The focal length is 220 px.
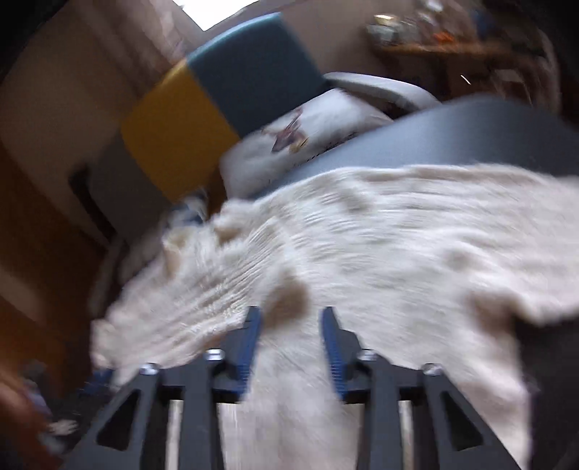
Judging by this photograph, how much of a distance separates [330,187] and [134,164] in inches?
34.93

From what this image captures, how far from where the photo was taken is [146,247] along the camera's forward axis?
697mm

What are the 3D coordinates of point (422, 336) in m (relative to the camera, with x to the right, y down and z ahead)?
(0.080, 0.048, 0.112)

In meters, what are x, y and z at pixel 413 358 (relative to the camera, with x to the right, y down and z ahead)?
(0.073, 0.059, 0.108)

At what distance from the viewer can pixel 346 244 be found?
17.6cm

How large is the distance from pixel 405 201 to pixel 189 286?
0.237 m

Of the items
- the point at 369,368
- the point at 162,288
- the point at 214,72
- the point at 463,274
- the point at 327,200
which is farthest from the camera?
the point at 214,72

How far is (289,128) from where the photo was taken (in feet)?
1.818

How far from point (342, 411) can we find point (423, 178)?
19.7cm

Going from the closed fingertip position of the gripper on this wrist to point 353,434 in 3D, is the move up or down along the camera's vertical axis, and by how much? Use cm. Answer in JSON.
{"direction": "down", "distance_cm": 6.6}

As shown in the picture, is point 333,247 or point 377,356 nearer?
point 377,356

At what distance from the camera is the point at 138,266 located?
26.37 inches

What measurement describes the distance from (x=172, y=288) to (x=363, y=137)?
31.4 cm

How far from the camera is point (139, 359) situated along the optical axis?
0.211m

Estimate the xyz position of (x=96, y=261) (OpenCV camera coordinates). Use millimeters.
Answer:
(-1342, 37, 1173)

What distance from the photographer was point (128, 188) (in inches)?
30.48

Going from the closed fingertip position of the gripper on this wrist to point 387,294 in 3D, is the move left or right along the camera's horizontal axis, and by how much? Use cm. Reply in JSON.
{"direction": "right", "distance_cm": 6.4}

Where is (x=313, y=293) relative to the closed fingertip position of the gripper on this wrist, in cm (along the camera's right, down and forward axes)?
(1.8, -0.9, 3.7)

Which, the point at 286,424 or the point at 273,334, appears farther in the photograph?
the point at 273,334

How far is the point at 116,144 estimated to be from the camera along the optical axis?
660 mm

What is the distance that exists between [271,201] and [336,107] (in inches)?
18.75

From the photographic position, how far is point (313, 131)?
20.55 inches

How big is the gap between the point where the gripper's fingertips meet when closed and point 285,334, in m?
0.035

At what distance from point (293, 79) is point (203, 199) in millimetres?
543

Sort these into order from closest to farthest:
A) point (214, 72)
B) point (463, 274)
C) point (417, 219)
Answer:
point (463, 274) → point (417, 219) → point (214, 72)

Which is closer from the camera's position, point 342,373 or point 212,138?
point 342,373

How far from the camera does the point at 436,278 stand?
12.5 cm
